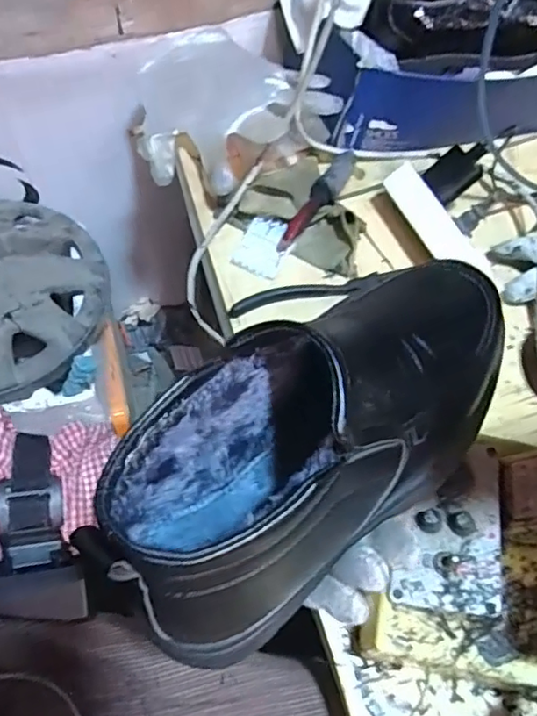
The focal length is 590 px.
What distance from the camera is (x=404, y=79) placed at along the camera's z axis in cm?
58.2

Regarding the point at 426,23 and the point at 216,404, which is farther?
the point at 426,23

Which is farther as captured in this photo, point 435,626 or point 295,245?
point 295,245

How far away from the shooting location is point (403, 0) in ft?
1.99

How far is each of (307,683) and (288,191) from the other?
1.463ft

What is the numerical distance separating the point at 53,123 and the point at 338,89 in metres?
0.36

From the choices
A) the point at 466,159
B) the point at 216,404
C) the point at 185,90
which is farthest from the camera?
the point at 185,90

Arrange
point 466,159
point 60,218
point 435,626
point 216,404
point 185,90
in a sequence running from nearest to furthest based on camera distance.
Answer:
point 216,404, point 435,626, point 466,159, point 185,90, point 60,218

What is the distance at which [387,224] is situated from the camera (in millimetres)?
639

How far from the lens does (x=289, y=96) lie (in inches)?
23.14

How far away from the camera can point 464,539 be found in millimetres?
376

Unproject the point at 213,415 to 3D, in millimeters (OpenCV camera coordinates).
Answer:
(-25, 26, 260)

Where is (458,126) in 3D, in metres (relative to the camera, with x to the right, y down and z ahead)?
(0.195, -0.237, 0.626)

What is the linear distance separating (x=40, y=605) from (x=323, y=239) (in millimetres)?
425

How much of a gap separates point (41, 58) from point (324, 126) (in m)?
0.32

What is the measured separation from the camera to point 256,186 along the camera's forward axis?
576 millimetres

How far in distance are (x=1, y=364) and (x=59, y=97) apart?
326 mm

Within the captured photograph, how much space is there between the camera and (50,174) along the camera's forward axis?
79.9cm

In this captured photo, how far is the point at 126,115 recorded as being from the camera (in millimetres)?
752

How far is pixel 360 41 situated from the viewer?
608 millimetres

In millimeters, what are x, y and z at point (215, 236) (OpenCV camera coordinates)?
(-54, -120, 591)

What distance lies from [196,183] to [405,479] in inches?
16.90

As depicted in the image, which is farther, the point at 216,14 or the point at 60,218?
the point at 60,218
